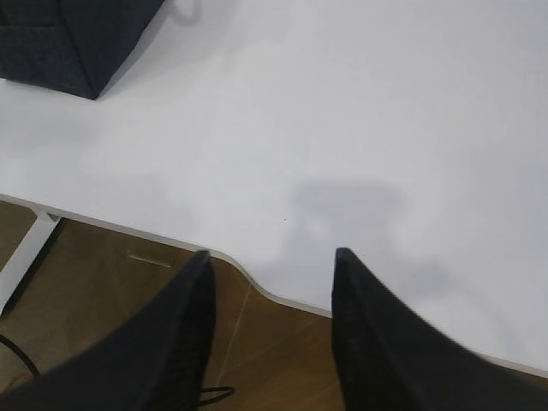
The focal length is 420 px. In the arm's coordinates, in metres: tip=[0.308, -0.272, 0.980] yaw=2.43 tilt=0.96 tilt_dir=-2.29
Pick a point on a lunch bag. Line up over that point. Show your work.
Lunch bag: pixel (69, 44)
Where the gripper would land: (263, 376)
Error right in the picture: about -0.177 m
Error up in the picture: about 0.279 m
Picture right, in the arm's axes = (cos(yaw), sin(yaw)) = (cos(2.43), sin(2.43)) = (-0.757, 0.653)
Picture up, in the arm's axes = (-sin(yaw), cos(yaw)) = (-0.653, -0.757)
Move = error right * picture right + error up * picture up = -0.177 * (-0.757, 0.653) + 0.279 * (-0.653, -0.757) = (-0.048, -0.327) m
New position = tip + move = (0.308, -0.272) + (-0.048, -0.327) = (0.260, -0.599) m
Distance to move = sqrt((-0.048)^2 + (-0.327)^2) = 0.331 m
Already lined up (within 0.02 m)? 0.331 >= 0.02, so no
